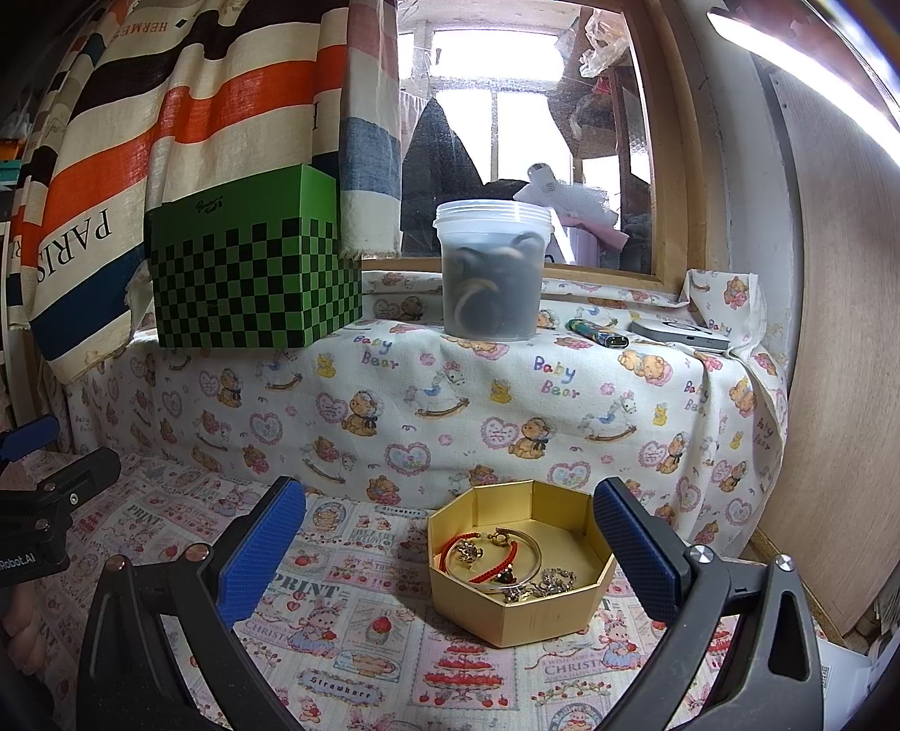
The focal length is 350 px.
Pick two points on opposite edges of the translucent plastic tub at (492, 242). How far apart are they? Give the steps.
Actual size ≈ 7.7 cm
Opposite edges: (442, 267), (542, 272)
Size in pixels = √((542 - 442)² + (272 - 267)²) = 100 px
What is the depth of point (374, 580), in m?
0.198
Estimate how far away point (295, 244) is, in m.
0.204
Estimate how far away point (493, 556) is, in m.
0.222
